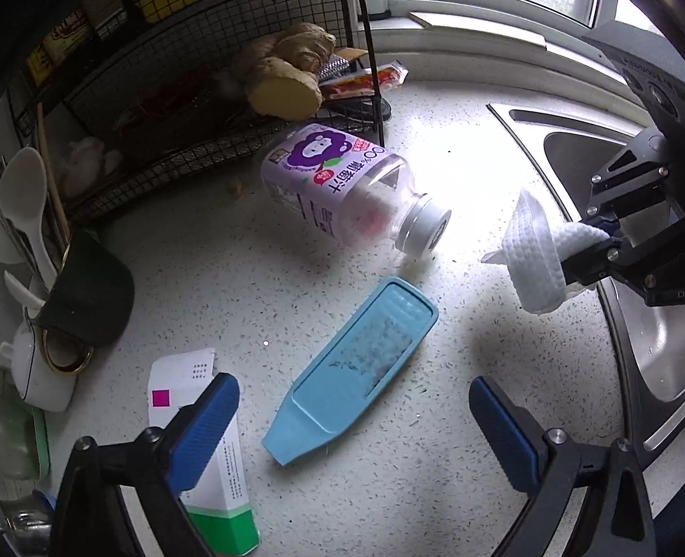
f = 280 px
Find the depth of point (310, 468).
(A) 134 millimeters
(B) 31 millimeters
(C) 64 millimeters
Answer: (A)
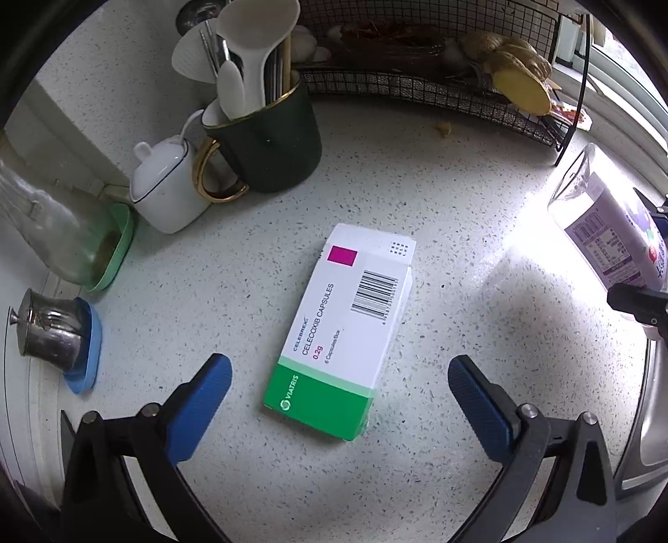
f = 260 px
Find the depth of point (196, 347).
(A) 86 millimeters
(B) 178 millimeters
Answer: (B)
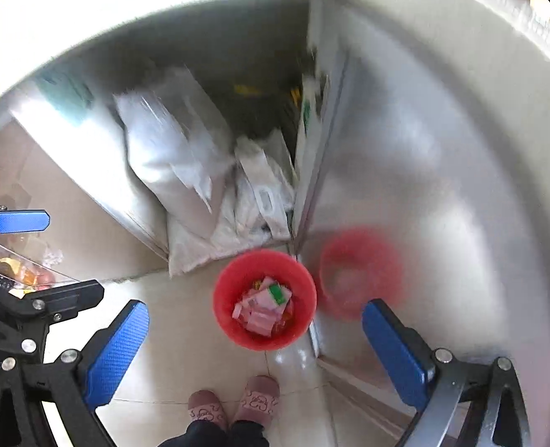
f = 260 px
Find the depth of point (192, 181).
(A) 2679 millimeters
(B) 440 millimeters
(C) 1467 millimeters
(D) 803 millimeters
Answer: (B)
